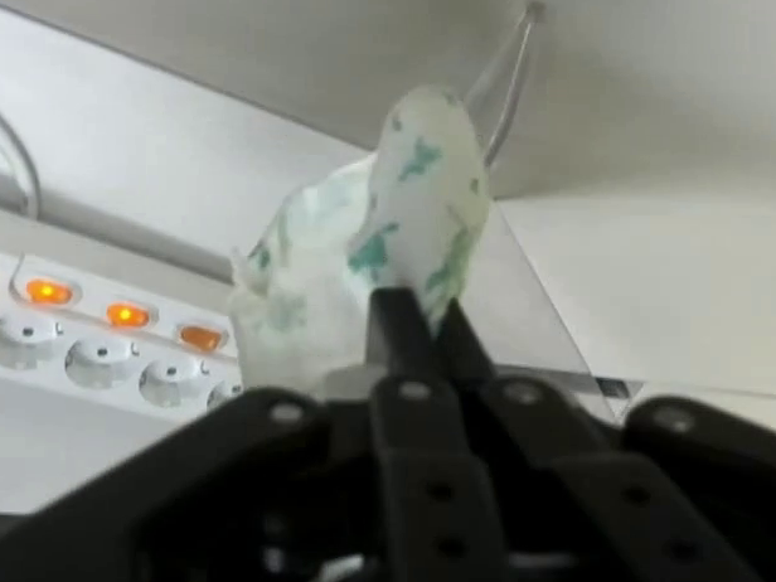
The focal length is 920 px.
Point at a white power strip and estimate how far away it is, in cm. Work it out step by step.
Position in the image: (9, 297)
Edge pixels: (43, 388), (85, 237)
Apparent size = sqrt((85 - 43)^2 + (388 - 237)^2) = 157 px
Real size ≈ 8.4 cm
Distance = focal length * real size / apparent size = 920 * 8.4 / 157 = 49.2 cm
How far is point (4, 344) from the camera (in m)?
0.47
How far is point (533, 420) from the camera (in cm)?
12.2
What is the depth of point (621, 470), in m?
0.10
